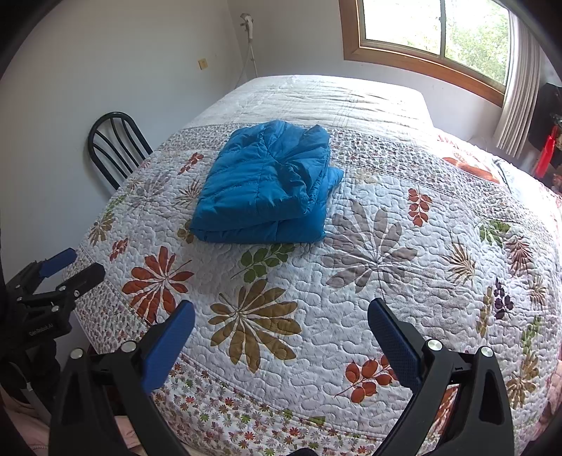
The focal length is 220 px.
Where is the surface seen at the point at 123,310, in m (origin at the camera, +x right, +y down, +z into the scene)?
(-0.315, 0.143, 0.327)

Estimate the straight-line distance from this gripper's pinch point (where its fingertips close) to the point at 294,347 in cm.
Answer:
17.2

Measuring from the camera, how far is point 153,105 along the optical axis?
1.01 metres

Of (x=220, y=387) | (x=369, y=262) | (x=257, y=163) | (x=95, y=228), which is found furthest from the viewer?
(x=95, y=228)

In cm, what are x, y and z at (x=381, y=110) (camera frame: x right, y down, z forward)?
(38.2, -49.4, 65.7)

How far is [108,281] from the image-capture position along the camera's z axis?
0.37 meters

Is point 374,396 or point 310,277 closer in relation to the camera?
point 374,396

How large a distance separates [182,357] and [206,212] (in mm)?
232

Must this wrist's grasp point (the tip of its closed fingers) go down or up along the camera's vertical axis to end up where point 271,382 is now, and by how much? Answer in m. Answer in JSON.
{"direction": "down", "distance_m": 0.151}

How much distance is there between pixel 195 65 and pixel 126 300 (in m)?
1.69

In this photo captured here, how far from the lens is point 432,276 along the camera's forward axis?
10.82 inches

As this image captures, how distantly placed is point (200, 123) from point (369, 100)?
0.72m

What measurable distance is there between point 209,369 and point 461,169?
0.77 metres

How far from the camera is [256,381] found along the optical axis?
0.789 feet

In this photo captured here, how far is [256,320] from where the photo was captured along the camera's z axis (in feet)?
0.95

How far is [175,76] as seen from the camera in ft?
3.45

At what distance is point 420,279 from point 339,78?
114.3cm

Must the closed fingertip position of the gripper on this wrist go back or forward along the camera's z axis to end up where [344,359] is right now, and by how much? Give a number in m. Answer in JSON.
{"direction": "forward", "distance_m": 0.113}

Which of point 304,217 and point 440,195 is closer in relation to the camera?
point 304,217

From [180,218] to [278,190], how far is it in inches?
10.21

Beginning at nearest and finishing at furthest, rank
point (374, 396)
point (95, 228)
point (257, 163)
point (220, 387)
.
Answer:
1. point (374, 396)
2. point (220, 387)
3. point (257, 163)
4. point (95, 228)

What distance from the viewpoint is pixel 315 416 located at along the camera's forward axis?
0.20 m

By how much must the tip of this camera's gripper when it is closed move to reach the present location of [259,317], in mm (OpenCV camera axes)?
(-33, 76, 165)

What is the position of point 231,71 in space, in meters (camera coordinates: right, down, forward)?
(-0.452, -1.519, 1.483)

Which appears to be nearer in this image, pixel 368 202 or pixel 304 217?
pixel 304 217

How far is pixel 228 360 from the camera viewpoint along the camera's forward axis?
260mm

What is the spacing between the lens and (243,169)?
1.165 feet
